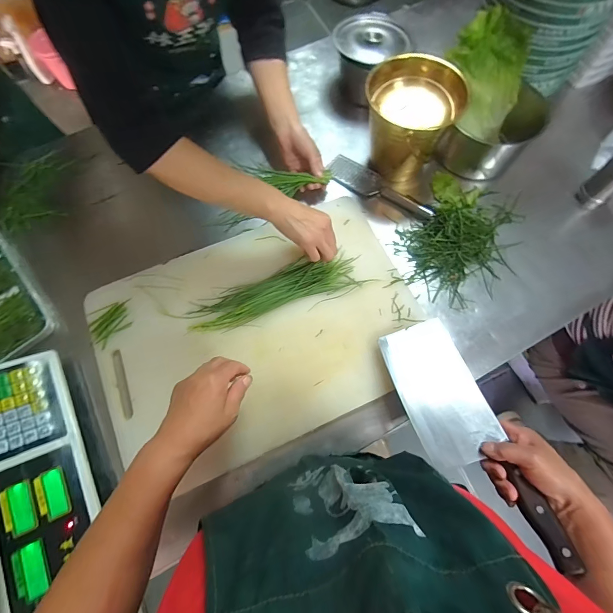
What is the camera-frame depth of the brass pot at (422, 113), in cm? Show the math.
Opposite edges: (408, 53), (408, 188)
Actual size parallel to the image plane: about 22.9 cm
Size in the image = 188 - 53 = 135 px
Focal length: about 340 px
Depth = focal length * actual size / size in the image = 340 * 22.9 / 135 = 57.7 cm
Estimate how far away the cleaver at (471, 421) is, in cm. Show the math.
Opposite edges: (418, 323), (567, 575)
Actual size parallel to the image plane: about 35.7 cm
Size in the image = sqrt((567 - 418)^2 + (575 - 323)^2) = 293 px
Depth = focal length * actual size / size in the image = 340 * 35.7 / 293 = 41.4 cm
